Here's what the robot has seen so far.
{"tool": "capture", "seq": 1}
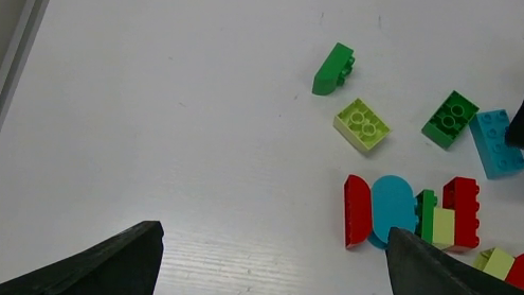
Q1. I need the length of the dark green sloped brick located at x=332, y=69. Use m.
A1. 0.054 meters

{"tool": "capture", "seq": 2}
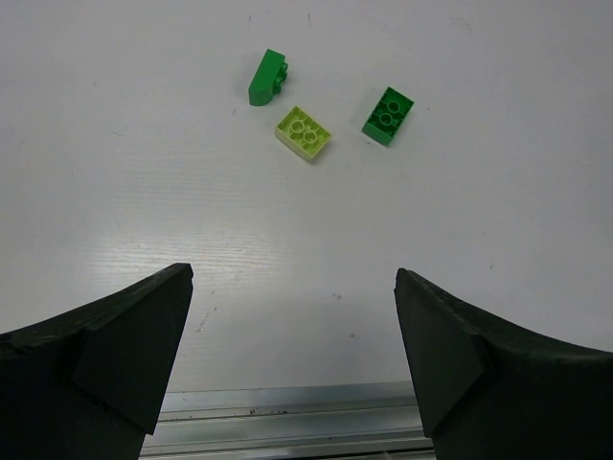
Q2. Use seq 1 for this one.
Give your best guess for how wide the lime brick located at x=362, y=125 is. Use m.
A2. 0.048 meters

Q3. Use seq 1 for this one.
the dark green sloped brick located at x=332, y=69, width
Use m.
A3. 0.026 meters

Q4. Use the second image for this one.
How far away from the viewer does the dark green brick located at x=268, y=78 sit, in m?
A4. 0.356 meters

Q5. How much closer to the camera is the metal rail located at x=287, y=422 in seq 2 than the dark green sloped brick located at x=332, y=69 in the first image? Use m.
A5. 0.054 meters

